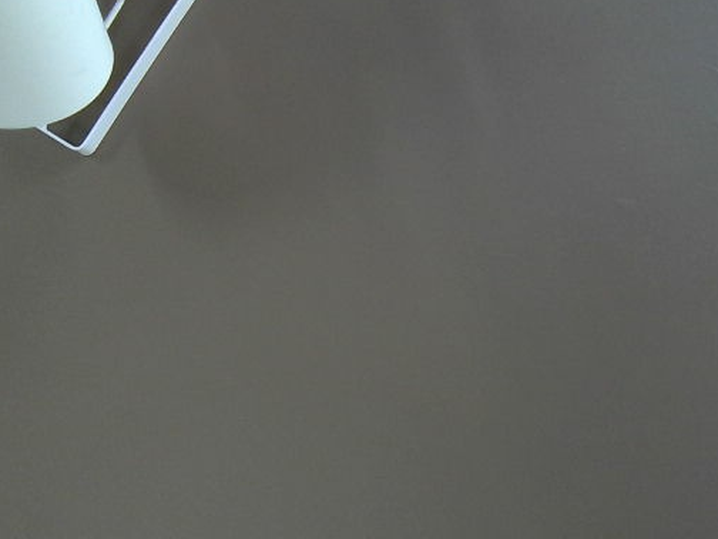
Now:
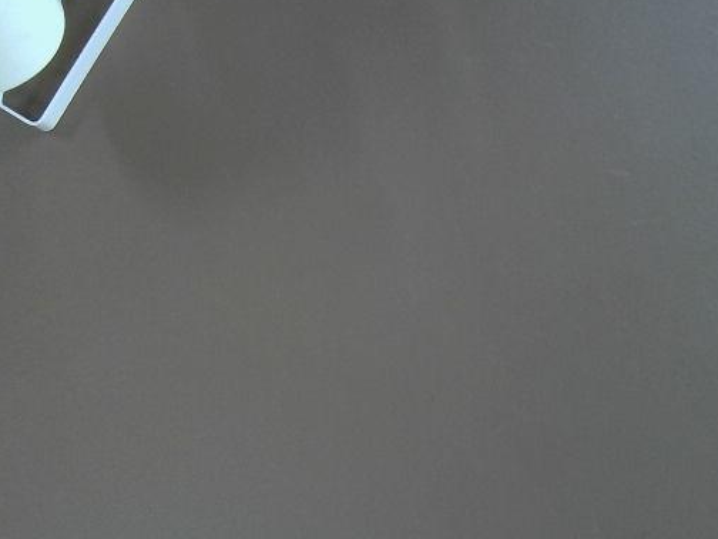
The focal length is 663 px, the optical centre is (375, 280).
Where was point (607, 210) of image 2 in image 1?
[615, 236]
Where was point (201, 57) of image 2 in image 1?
[234, 88]
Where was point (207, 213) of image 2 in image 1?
[236, 234]
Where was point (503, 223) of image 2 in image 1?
[516, 247]
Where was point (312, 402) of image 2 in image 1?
[332, 415]
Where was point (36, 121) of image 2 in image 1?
[78, 146]
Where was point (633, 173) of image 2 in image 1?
[639, 201]
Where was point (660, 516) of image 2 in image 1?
[664, 531]
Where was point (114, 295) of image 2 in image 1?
[147, 310]
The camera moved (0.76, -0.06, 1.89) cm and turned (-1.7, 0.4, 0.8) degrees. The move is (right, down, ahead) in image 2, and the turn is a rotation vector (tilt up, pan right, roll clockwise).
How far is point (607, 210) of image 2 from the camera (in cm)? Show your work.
In image 1: (615, 236)
Lens distortion: small
Without the rotation = (615, 236) rotated by (1.7, -0.4, -0.8) degrees = (610, 213)
Disparity in x = 610 - 607 = 3 px, too small to triangulate
Depth ≈ 34.9 cm
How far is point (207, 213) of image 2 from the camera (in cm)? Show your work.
In image 1: (236, 234)
Lens distortion: small
Without the rotation = (236, 234) rotated by (1.7, -0.4, -0.8) degrees = (230, 216)
Disparity in x = 230 - 207 = 23 px
Pixels from centre = 230 - 375 = -145 px
Depth = (focal length × move right - pixels from centre × move ahead) / disparity = (663 × 0.76 - (-145) × 1.89) / 23 = (503.88 - (-274.05)) / 23 = 777.93 / 23 = 33.8 cm
